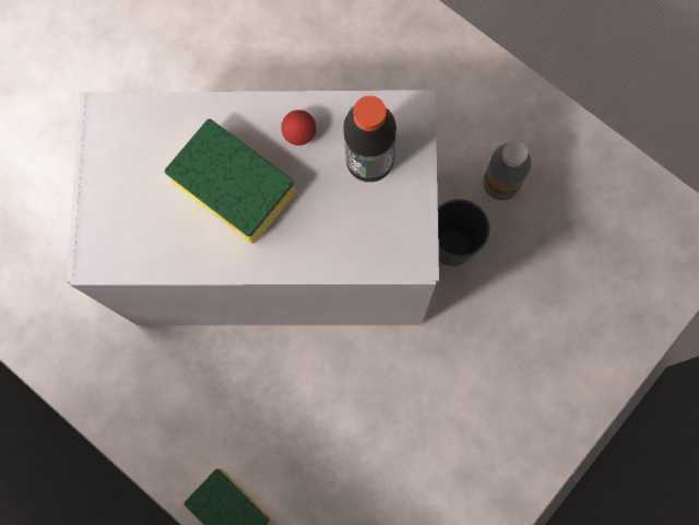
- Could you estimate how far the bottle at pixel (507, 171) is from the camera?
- 1.167 metres.
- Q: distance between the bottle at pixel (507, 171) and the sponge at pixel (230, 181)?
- 0.394 metres.
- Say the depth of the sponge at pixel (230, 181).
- 0.941 metres.
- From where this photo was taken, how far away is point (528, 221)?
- 1.256 metres.
